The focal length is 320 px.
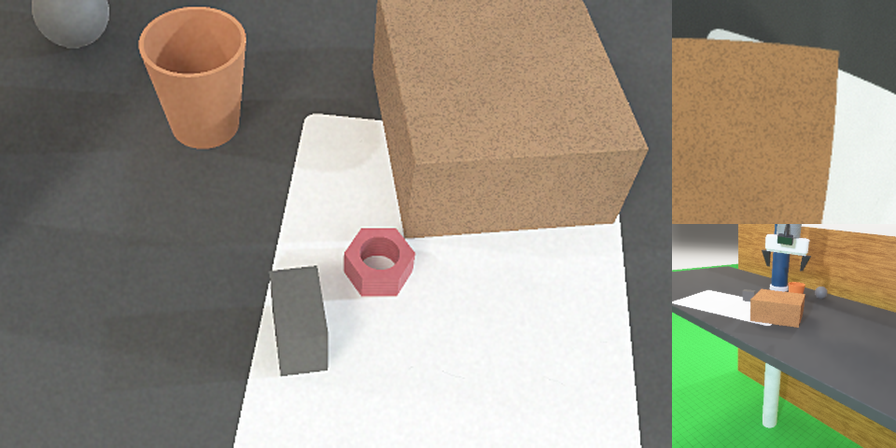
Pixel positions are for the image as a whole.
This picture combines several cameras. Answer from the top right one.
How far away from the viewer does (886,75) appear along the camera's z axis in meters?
0.297

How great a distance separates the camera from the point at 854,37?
28.2 cm

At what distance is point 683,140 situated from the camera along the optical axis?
168mm

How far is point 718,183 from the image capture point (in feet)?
0.581

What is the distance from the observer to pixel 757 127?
182mm
